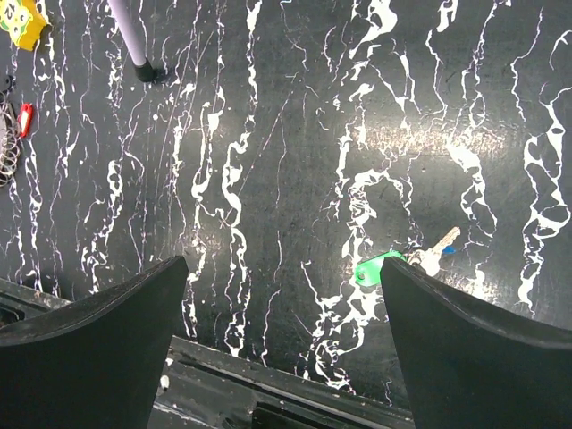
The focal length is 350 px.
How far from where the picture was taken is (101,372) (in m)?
0.08

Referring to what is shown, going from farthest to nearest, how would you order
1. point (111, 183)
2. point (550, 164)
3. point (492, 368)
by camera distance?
point (111, 183)
point (550, 164)
point (492, 368)

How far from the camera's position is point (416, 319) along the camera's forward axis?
0.11 m

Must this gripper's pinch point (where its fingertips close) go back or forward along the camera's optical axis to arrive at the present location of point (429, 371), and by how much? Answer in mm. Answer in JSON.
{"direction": "back", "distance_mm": 49}

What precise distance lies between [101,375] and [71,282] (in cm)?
48.1

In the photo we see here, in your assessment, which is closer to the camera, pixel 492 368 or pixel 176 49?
pixel 492 368

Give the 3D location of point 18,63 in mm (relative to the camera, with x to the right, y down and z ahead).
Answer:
(-377, -218, 487)

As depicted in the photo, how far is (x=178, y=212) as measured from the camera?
1.316ft

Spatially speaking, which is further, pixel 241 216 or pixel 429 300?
pixel 241 216

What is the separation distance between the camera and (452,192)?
290mm

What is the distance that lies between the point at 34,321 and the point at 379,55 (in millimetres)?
310

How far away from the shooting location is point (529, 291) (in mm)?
275

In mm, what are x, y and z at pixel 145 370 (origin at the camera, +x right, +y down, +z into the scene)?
(-43, 47, 107)

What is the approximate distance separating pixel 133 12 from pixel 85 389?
1.464ft

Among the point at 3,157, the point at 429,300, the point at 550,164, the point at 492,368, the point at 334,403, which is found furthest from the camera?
the point at 3,157

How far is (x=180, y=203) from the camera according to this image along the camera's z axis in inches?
15.70

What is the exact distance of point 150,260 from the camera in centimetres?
42.4

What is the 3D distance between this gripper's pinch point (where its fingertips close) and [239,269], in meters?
0.23

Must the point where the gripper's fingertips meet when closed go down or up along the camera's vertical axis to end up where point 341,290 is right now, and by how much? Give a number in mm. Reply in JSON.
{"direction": "down", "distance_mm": 50}

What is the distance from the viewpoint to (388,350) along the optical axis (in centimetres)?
32.2

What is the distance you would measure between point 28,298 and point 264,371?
1.312 ft

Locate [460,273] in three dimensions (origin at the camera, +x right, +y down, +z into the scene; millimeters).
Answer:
(147, 47, 293)

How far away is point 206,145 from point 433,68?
0.762ft

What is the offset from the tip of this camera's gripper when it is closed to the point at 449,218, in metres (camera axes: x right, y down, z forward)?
(0.138, -0.019, 0.144)

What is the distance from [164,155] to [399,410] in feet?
1.19

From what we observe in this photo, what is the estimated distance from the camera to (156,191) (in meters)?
0.41
